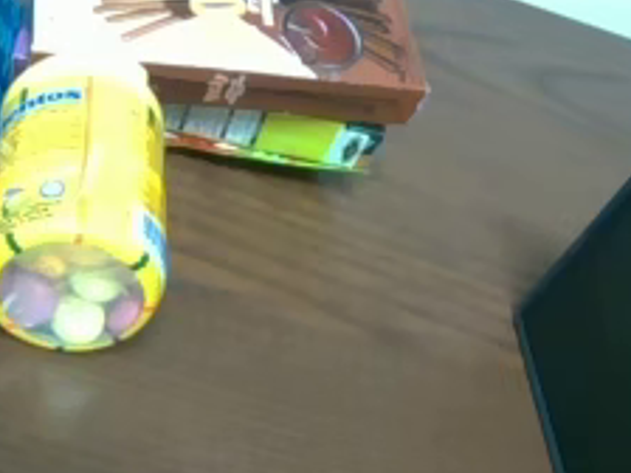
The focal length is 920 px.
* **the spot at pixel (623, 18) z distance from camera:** 69 cm.
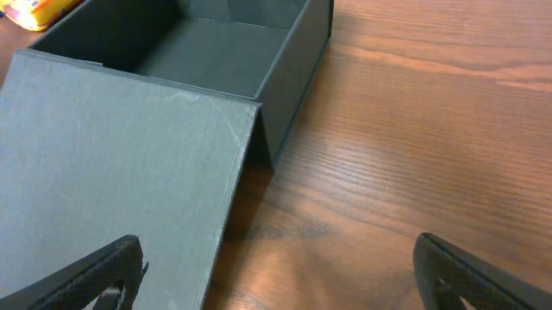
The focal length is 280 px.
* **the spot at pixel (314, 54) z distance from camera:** 26 cm.
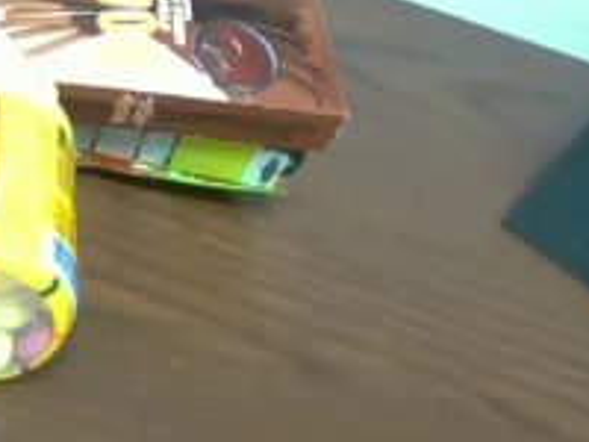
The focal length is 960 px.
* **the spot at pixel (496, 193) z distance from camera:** 51 cm.
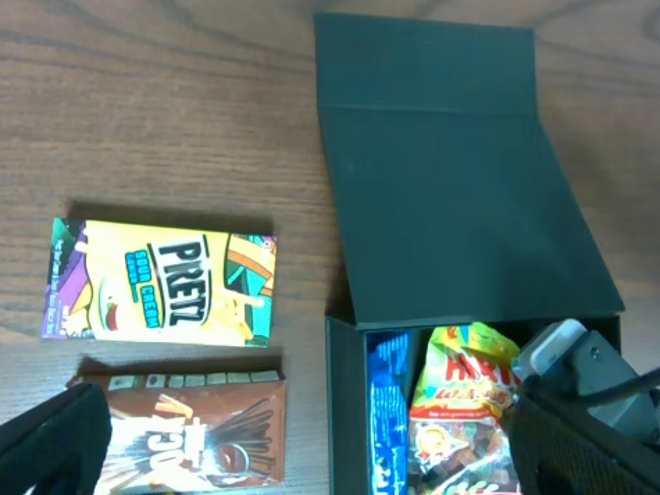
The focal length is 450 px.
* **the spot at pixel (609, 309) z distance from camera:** 32 cm.
